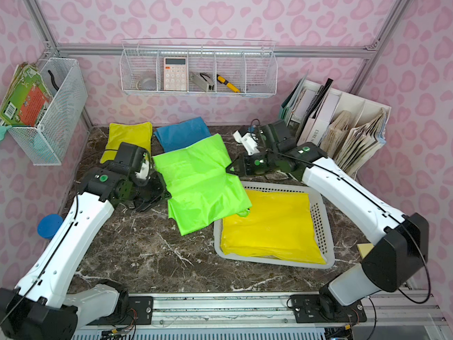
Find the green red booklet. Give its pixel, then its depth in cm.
(28, 95), 74.8 cm
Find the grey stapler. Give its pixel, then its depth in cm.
(206, 83), 90.8 cm
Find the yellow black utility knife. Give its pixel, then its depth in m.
(221, 78), 1.011 m
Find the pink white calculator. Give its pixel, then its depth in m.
(175, 67), 0.966 m
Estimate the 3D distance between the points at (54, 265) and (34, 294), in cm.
4.3
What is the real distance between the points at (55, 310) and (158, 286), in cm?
44.9
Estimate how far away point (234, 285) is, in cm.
79.8
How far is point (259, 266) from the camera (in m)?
0.83
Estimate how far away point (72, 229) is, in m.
0.44
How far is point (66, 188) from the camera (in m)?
1.08
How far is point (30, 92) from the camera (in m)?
0.75
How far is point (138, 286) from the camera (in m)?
0.80
